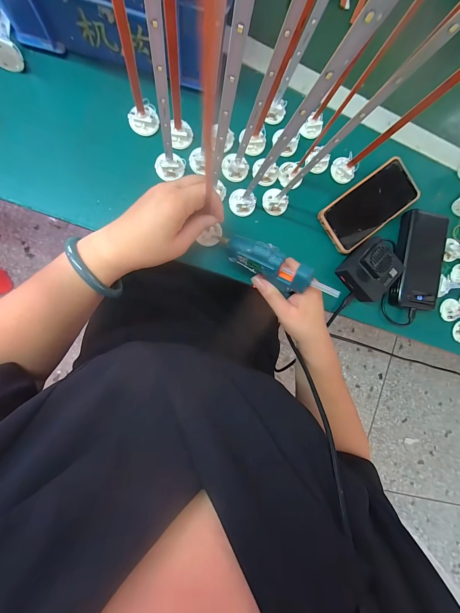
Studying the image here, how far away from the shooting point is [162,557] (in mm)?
144

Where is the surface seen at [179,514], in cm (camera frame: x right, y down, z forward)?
(-3.3, 13.3, 16.1)

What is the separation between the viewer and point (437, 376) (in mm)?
1286

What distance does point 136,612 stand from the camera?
0.126 meters

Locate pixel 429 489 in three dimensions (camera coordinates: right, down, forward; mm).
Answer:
(1034, 950, 1305)

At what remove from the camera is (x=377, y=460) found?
1.258 metres

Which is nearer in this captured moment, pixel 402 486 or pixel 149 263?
pixel 149 263

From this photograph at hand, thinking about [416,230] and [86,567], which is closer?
[86,567]

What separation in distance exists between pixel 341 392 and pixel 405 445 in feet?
4.245

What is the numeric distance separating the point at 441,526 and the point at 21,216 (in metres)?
2.442

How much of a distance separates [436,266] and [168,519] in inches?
19.55

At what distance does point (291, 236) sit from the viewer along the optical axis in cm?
38.8

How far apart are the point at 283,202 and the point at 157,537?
384mm

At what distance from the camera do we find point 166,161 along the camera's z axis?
1.106ft

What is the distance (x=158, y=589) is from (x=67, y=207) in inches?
15.32

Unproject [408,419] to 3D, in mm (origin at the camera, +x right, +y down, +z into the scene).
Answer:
(899, 572, 1269)

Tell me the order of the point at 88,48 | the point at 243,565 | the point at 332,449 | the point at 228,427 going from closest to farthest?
the point at 243,565 < the point at 228,427 < the point at 332,449 < the point at 88,48

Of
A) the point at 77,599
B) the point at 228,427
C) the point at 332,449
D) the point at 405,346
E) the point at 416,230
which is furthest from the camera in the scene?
the point at 405,346

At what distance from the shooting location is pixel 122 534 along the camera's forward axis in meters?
0.143

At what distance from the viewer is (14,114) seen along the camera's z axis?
1.074 ft

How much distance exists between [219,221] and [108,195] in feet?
0.553

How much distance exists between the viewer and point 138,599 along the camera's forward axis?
0.423 feet

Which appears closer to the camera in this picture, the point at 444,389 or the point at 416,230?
the point at 416,230
